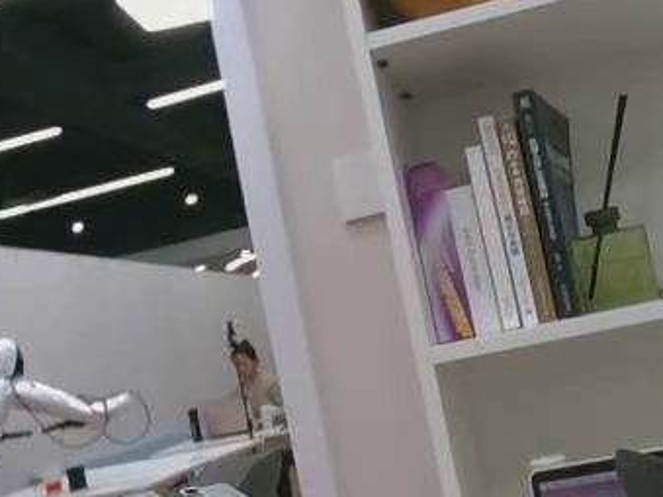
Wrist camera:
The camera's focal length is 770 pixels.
Could you estimate how far the spot at (55, 302) is from the camera, in feet? A rough figure will do. Answer: 18
For this image, determine the depth of the spot at (55, 98). (in feet) A rough figure will do. Answer: 21
How far away from the viewer does the spot at (298, 157) sit, in feet? A rough figure will do. Answer: 4
what depth is the spot at (188, 243) at
(in feet) A rough figure will do. Answer: 21
I want to know how far the spot at (149, 42) is from the camera. (in feet) A rough figure will do. Answer: 21
Give the depth of the spot at (308, 6) relative to the camera. (in feet) A rough figure will do. Answer: 4
